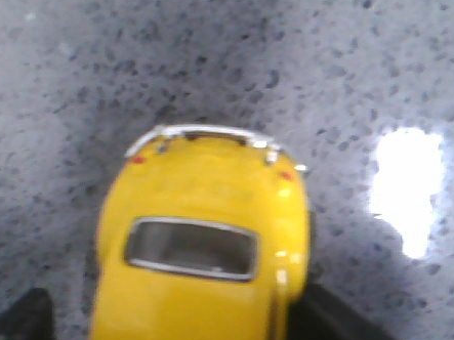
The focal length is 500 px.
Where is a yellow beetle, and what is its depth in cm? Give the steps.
Pixel: (202, 246)
Edges: (97, 293), (286, 308)
Size in pixels = √((286 − 97)² + (308 − 293)²) = 190 px
Real size ≈ 3.5 cm
Depth = focal length × real size ÷ size in pixels = 500 × 3.5 ÷ 190 = 9.2 cm
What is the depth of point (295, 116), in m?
0.12
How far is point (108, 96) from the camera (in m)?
0.12
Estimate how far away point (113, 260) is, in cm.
9.8
